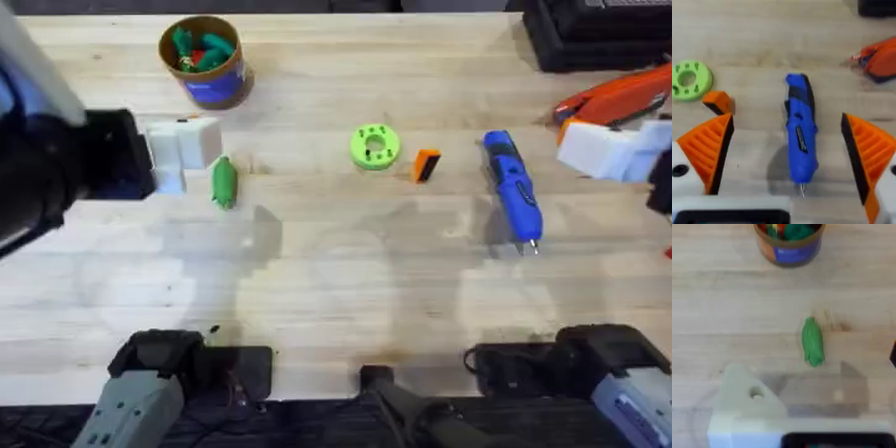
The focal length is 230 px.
Operator: Give me the depth of the surface at (698, 328). No need to be exact.
Robot: About 45 centimetres
Operator: Camera-to-green vegetable at (812, 340) range? No need to be exact.
Robot: About 40 centimetres
Operator: what is distance of the bucket at (790, 239) to the camera
No need to be exact.
Robot: About 41 centimetres
Operator: Straight-line distance, the green vegetable at (812, 340) to the surface at (846, 262)? No need to be exact.
Robot: About 20 centimetres
Operator: How far is the surface at (826, 298) from where the picture was taken? No need to be exact.
Robot: About 46 centimetres
Operator: how far away is the surface at (776, 320) from the camera in this shot
No need to be exact.
Robot: About 45 centimetres
Operator: distance from camera to the surface at (867, 289)? No need to be exact.
Robot: About 46 centimetres
Operator: Distance between the bucket at (790, 239) and the surface at (698, 328) please
No need to be exact.
Robot: About 24 centimetres
